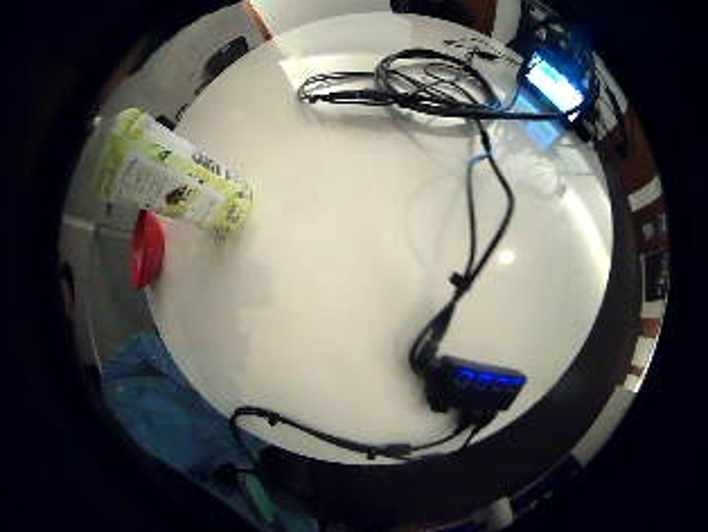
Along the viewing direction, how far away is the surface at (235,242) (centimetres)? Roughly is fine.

Approximately 16 cm.

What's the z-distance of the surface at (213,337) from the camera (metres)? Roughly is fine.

Approximately 0.16 m.

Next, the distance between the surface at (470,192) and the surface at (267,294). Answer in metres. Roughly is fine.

Approximately 0.19 m.

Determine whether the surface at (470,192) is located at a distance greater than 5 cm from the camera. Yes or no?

Yes.

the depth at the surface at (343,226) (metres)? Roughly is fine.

Approximately 0.13 m.

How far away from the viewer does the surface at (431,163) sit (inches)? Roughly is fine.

Approximately 5 in.

